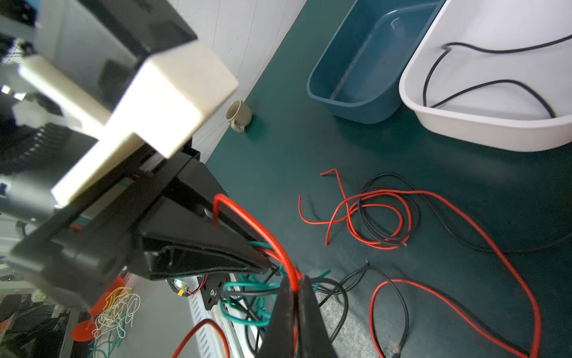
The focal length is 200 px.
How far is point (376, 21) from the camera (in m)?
0.39
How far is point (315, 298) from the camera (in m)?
0.08
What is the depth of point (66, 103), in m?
0.07
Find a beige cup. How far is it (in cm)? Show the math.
Location: (239, 113)
Edges: (228, 108), (249, 123)
Span in pixels = √((249 − 228)² + (123 − 108)²) = 26 px
True span ≈ 7.6 cm
Distance = focal length × true span / span in pixels = 200 × 7.6 / 26 = 58.5 cm
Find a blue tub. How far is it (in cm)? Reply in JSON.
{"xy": [362, 62], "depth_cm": 38.6}
